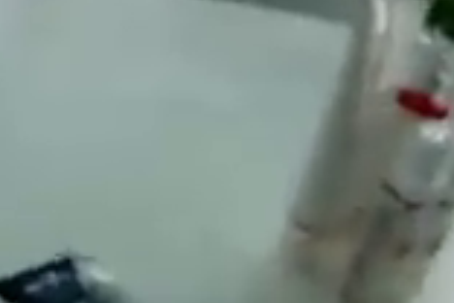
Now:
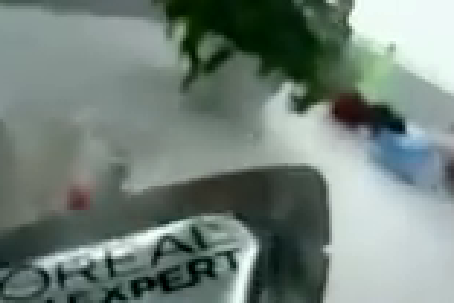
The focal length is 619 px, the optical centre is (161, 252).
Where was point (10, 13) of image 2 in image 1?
[276, 14]
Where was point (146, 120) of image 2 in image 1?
hidden
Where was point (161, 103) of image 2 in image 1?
hidden
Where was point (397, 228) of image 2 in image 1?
out of view
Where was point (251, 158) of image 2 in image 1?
out of view
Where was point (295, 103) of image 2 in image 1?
out of view
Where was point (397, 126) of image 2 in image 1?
out of view
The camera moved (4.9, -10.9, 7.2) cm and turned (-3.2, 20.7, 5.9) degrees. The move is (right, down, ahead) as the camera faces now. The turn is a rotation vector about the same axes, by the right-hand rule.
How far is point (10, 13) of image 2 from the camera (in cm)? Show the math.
Same point in image 1: (276, 14)
Lens distortion: too large to triangulate
Estimated depth: about 123.4 cm
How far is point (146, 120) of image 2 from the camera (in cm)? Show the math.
Same point in image 1: hidden, so can't triangulate
Estimated depth: about 90.0 cm
